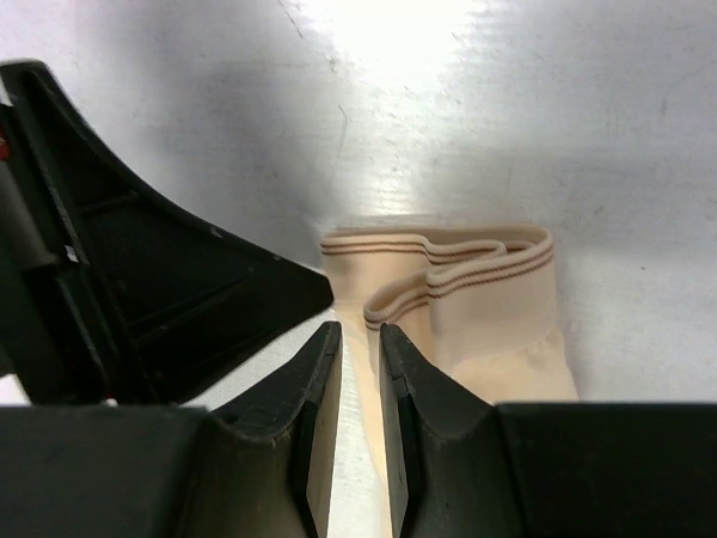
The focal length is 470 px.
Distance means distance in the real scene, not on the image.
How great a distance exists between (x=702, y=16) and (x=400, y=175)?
109 mm

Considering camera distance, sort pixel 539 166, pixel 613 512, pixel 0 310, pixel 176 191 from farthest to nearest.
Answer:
pixel 176 191, pixel 539 166, pixel 0 310, pixel 613 512

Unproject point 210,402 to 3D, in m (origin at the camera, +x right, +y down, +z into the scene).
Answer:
(-0.090, 0.082, 0.288)

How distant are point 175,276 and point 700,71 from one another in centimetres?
18.0

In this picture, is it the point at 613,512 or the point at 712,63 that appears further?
the point at 712,63

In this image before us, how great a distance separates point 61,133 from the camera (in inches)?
4.91

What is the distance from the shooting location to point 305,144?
0.20 meters

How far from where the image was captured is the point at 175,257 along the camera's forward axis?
14.9 centimetres

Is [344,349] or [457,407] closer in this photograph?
[457,407]

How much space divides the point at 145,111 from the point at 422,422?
20.6 centimetres

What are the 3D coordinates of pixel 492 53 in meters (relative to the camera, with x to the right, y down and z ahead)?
(0.047, -0.076, 0.163)

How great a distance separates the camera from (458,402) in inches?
3.26

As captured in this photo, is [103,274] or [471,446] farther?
[103,274]

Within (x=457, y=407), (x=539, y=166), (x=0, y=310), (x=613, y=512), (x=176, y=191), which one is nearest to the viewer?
(x=613, y=512)

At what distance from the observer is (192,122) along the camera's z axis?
21.1 cm

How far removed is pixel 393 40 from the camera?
17.1 cm

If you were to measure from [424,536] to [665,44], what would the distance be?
0.532ft

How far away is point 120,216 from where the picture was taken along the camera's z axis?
0.14m

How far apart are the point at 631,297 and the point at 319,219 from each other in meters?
0.13

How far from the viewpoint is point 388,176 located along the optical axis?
194mm

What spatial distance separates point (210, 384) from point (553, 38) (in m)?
0.16

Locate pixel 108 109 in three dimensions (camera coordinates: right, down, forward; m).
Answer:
(-0.119, -0.076, 0.222)

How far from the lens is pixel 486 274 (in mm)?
160
